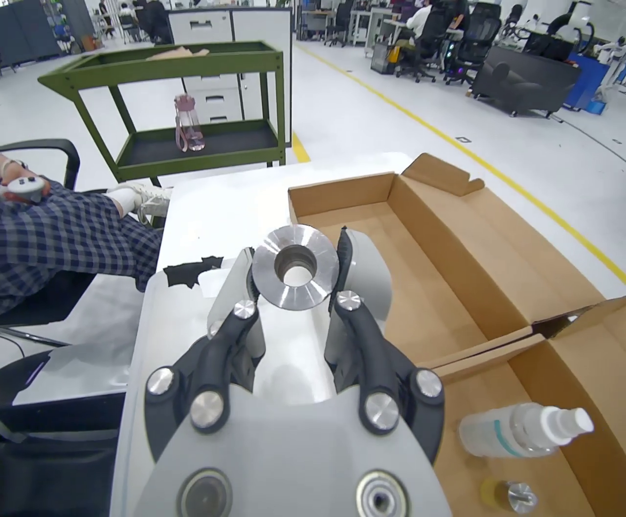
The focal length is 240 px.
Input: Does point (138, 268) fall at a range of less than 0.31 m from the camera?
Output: No
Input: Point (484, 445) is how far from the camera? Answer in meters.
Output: 0.192 m
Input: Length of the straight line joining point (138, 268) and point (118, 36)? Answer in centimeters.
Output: 693.8 cm
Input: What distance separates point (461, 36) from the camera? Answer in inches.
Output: 127.7 in
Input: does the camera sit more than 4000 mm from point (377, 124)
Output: No
